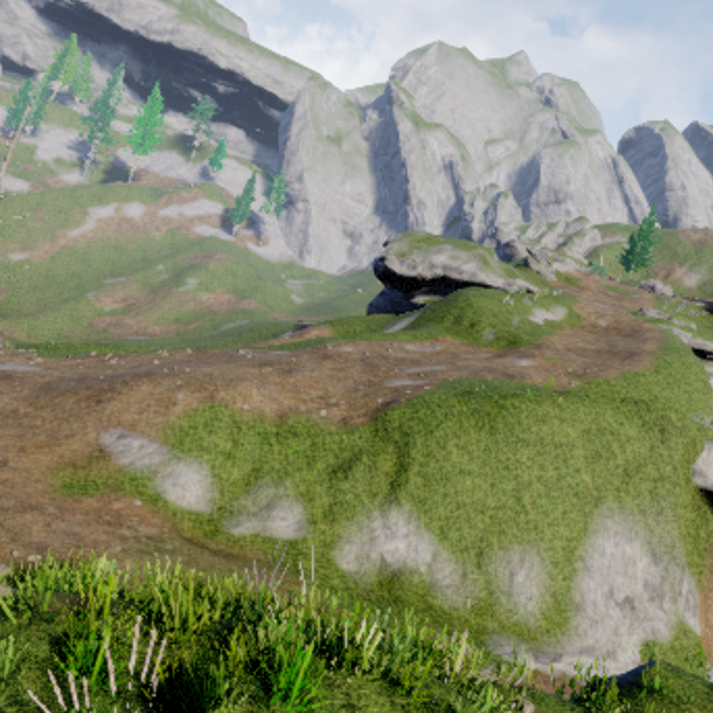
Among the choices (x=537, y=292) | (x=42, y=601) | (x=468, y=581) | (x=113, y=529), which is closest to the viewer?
(x=42, y=601)

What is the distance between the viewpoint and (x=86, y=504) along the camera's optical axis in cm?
1970

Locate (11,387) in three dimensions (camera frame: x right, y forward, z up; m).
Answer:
(-11.63, 25.64, -0.73)

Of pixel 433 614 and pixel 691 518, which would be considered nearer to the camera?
pixel 433 614

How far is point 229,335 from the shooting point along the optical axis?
7139cm

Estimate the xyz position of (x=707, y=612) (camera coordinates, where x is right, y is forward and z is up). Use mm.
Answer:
(11614, 21908, -8222)

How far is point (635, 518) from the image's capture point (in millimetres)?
22264

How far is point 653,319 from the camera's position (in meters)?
45.1

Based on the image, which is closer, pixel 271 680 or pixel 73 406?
pixel 271 680

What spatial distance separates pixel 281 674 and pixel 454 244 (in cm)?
4786

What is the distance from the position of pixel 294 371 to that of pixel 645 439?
46.2ft

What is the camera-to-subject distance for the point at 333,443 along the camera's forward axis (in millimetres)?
23585

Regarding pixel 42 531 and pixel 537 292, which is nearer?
pixel 42 531

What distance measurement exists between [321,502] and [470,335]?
741 inches

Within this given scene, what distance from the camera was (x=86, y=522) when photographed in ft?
61.4

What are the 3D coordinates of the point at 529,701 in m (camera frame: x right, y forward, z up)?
(2.86, 11.35, -5.37)

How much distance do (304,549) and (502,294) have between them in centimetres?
2728

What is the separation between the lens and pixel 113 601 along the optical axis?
10.7m

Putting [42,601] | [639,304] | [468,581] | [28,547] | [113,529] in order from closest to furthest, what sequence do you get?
[42,601]
[28,547]
[113,529]
[468,581]
[639,304]

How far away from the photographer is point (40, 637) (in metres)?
9.24

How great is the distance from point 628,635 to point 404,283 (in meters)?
35.2

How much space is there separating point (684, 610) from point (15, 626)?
19.8 metres

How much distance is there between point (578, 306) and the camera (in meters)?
46.2
